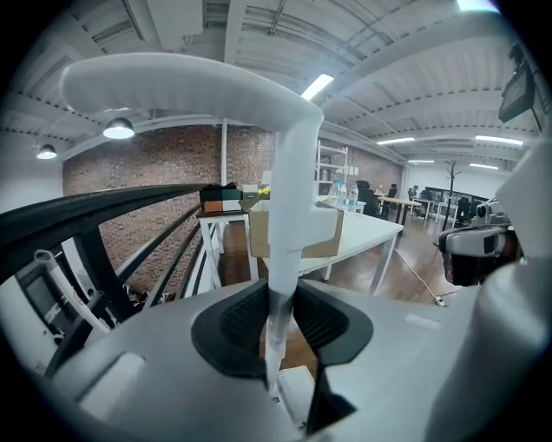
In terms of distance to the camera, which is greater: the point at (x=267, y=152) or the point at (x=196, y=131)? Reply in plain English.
Ranking the point at (x=267, y=152) and the point at (x=196, y=131) by depth, the farther comes out as the point at (x=267, y=152).
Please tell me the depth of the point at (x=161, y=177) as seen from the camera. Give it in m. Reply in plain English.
The distance from the camera to the point at (x=161, y=177) is 2.22 meters.
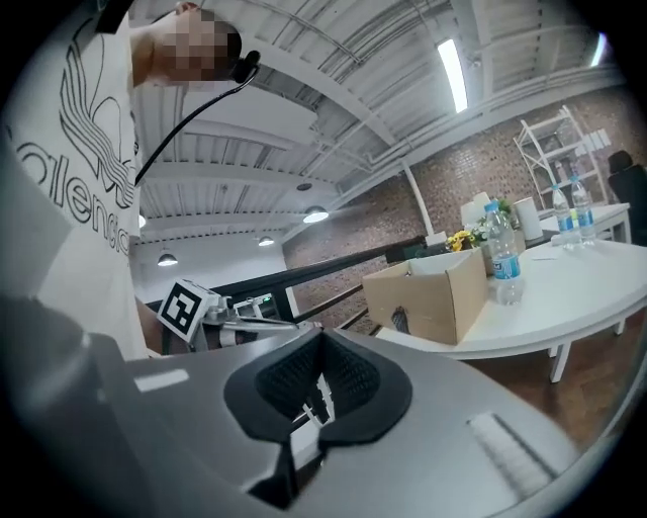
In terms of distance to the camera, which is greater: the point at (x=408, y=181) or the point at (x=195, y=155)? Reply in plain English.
Ranking the point at (x=408, y=181) and the point at (x=195, y=155) by depth, the farther comes out as the point at (x=408, y=181).
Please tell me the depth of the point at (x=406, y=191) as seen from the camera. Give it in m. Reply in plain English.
The distance from the camera to the point at (x=406, y=191) is 2.79 meters.
